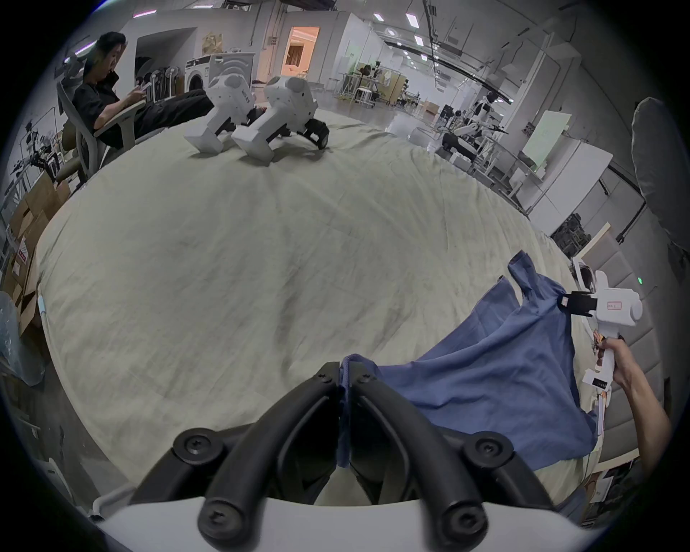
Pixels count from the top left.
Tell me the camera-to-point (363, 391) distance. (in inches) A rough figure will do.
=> 3 inches.
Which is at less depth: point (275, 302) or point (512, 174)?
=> Point (275, 302).
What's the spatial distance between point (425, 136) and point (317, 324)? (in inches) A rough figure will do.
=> 177 inches.
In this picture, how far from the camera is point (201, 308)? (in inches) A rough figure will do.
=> 7 inches.
